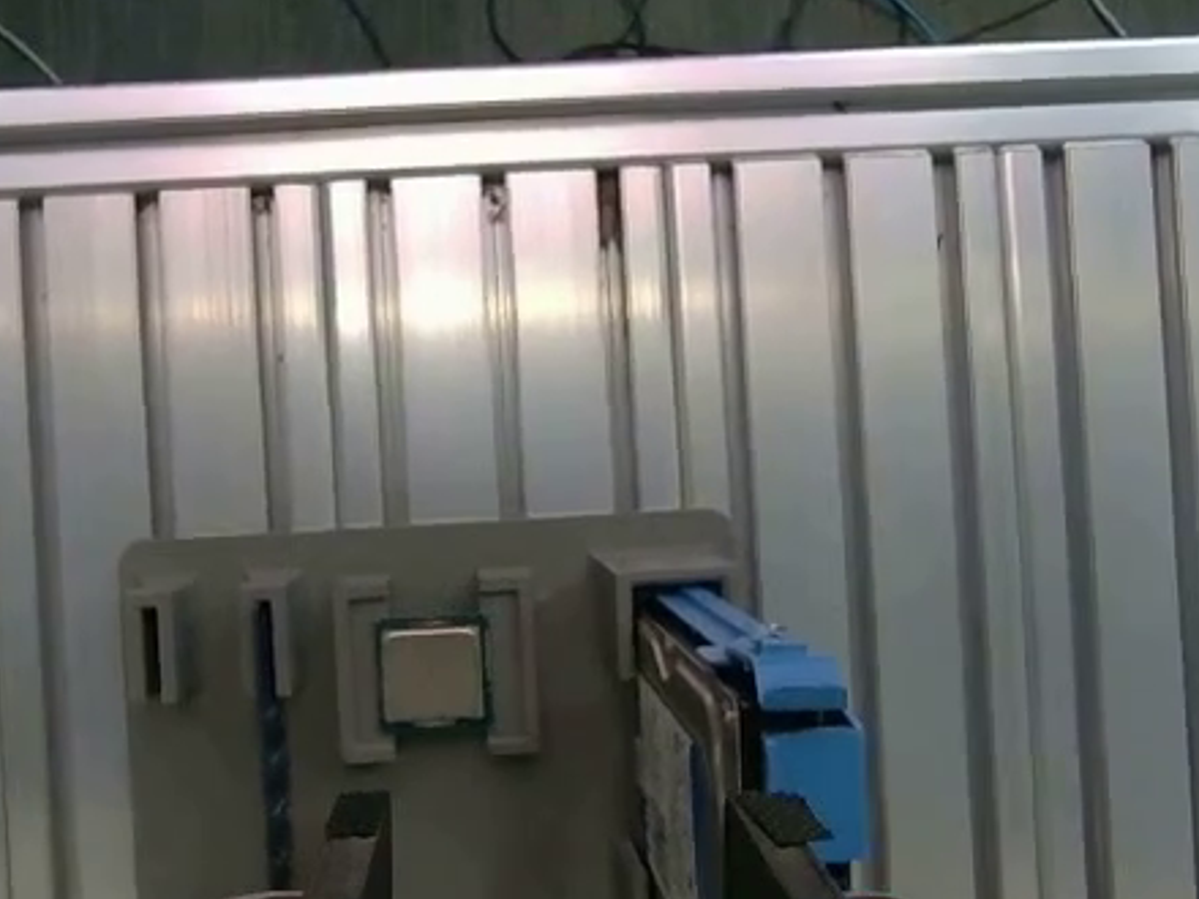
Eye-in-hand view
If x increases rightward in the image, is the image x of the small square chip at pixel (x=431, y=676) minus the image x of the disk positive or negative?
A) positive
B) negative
B

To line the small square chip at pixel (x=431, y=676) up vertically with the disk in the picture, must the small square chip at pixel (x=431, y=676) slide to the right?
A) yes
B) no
A

